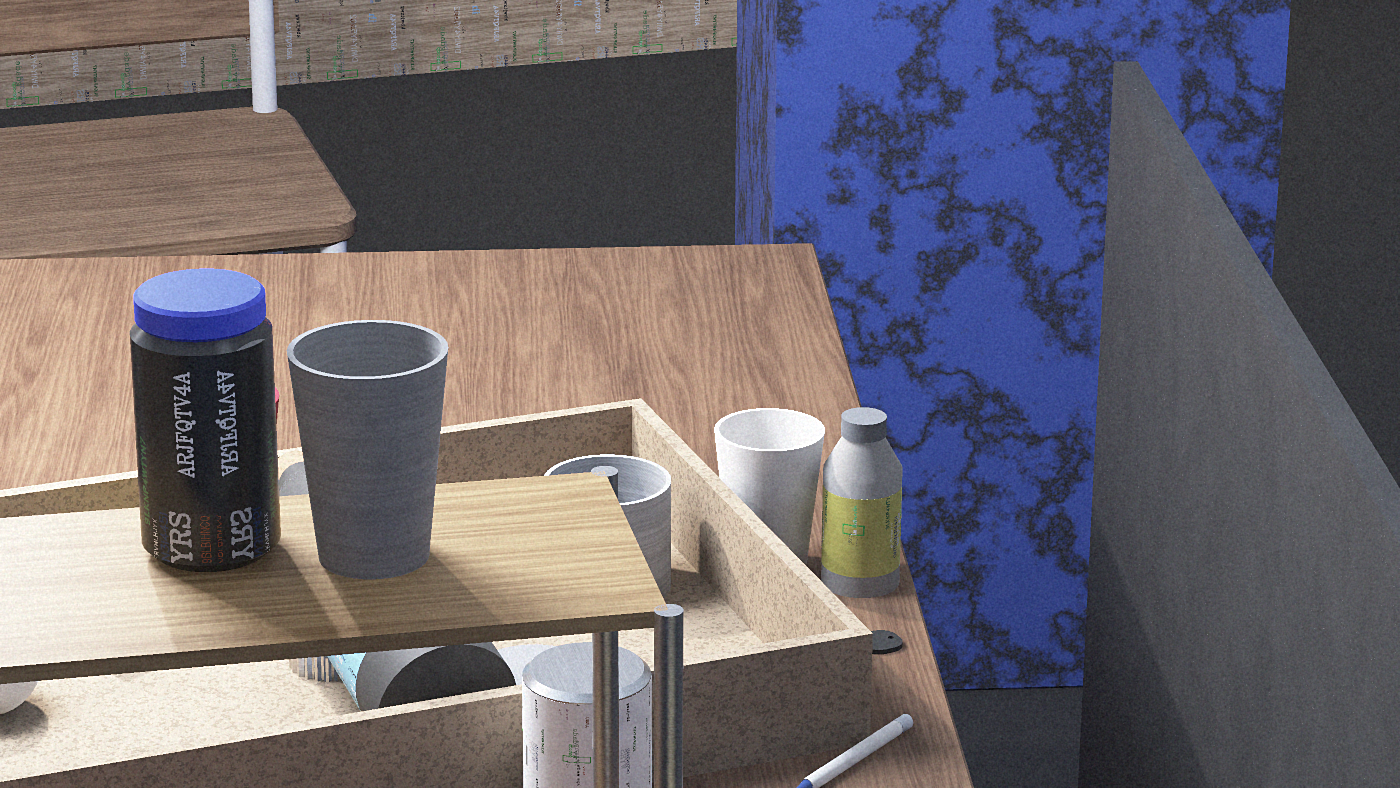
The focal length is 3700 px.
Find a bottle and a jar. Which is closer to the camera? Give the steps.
Bottle: at (861, 509), depth ≈ 243.7 cm
Jar: at (205, 420), depth ≈ 171.2 cm
Comparison: 171.2 < 243.7
Closer to the camera: jar
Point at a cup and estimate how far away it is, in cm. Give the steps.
Position in the image: (774, 468)
Opposite edges: (720, 477), (816, 490)
Size in pixels = √((816 − 720)² + (490 − 477)²) = 97 px
True size ≈ 6.4 cm
Depth = focal length × true size / size in pixels = 3700 × 6.4 / 97 = 244.1 cm
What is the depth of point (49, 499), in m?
2.44
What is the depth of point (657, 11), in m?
6.01
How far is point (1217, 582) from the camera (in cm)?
270.4
